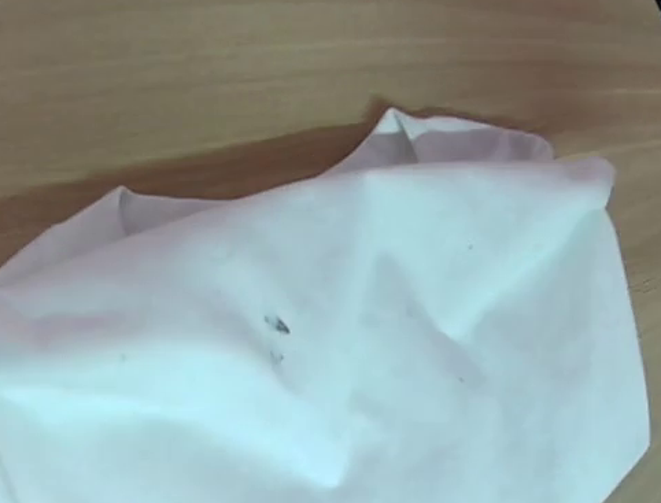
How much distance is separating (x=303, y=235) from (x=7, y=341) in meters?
0.116

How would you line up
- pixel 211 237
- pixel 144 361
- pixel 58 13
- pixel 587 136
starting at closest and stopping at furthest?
pixel 144 361 < pixel 211 237 < pixel 58 13 < pixel 587 136

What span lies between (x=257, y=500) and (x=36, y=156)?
156 mm

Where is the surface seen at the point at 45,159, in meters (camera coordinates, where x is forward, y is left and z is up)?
(0.207, 0.116, 0.036)

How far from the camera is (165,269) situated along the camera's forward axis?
18.3 cm

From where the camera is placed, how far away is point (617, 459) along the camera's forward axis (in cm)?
27.1

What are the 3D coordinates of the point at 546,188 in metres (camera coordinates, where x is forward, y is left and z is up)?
(0.266, -0.104, 0.031)

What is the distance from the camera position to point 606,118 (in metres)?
0.384

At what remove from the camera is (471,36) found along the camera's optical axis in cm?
33.1

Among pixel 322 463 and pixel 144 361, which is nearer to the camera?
pixel 144 361

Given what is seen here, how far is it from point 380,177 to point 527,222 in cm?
7.8

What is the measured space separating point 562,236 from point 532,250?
2.4cm

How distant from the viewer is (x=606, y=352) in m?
0.279

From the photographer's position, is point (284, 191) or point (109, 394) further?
point (284, 191)

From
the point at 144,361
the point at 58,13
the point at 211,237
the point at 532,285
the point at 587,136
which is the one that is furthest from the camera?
the point at 587,136

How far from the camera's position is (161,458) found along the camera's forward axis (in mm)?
183

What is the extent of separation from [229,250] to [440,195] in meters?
0.098

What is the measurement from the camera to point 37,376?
0.166 metres

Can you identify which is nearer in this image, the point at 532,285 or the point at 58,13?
the point at 58,13

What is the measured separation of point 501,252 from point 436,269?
0.117ft

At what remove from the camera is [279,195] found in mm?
217

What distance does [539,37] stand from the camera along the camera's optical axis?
1.197 feet

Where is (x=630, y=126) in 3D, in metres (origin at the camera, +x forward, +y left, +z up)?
(0.399, -0.231, 0.099)
